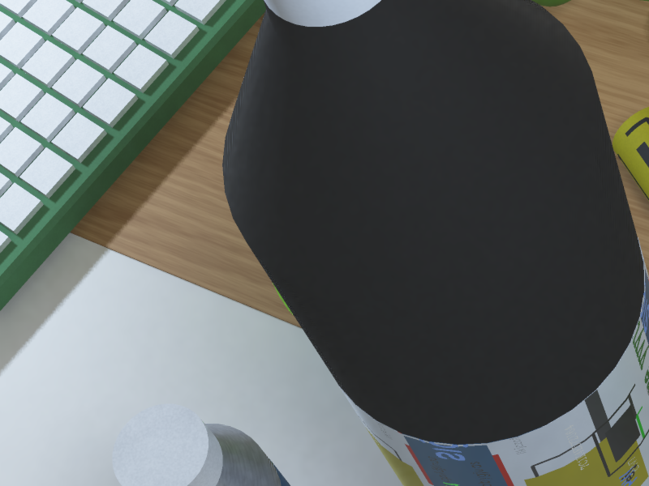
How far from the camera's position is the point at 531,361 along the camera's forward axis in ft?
1.398

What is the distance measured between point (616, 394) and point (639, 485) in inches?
2.28

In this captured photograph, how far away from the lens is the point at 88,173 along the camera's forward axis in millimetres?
715

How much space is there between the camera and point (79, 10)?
75.4 centimetres

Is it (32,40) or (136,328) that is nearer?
(136,328)

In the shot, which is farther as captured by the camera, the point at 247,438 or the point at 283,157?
the point at 247,438

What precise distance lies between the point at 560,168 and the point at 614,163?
1.49 inches

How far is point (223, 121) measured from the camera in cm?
72.7

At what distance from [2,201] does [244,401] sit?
0.439 ft

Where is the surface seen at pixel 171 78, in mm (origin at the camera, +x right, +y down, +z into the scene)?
(-61, -66, 727)

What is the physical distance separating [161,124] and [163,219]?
1.68 inches

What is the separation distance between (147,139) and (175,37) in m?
0.043

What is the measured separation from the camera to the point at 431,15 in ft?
1.203

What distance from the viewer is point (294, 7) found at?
35.1 cm

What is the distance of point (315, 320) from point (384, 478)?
0.224m

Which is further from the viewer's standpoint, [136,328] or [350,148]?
[136,328]

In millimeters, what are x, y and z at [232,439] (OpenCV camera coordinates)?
(-28, 60, 555)

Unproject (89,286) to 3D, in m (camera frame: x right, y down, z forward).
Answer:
(-0.091, 0.017, 0.707)

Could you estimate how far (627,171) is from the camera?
0.664 meters

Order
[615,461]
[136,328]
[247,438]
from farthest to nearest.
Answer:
[136,328], [247,438], [615,461]

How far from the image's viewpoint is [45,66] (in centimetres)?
74.5

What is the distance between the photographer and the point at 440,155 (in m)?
0.375

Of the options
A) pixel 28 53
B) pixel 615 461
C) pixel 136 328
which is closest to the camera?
pixel 615 461
